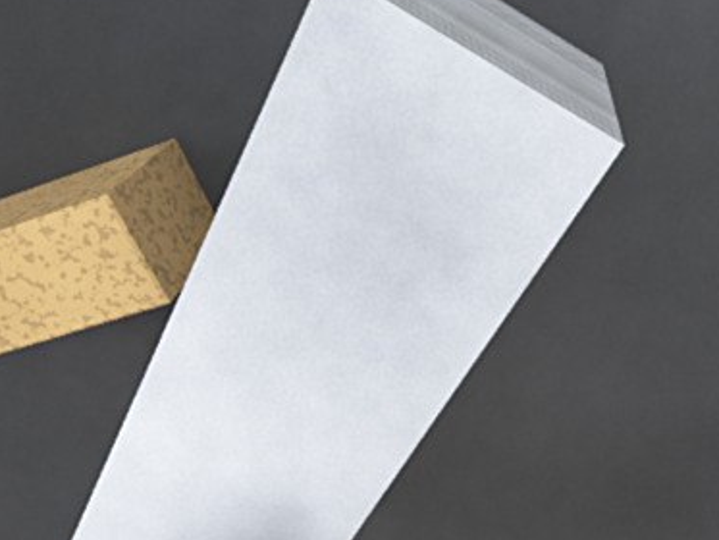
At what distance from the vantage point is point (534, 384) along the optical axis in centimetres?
24.7

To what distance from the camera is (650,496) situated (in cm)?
25.7

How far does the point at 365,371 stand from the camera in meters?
0.180

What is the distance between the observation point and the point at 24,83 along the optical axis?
236 mm

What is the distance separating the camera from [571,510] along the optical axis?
265 millimetres

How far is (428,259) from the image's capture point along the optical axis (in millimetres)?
166

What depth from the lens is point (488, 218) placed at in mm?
160

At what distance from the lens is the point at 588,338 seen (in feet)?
0.777

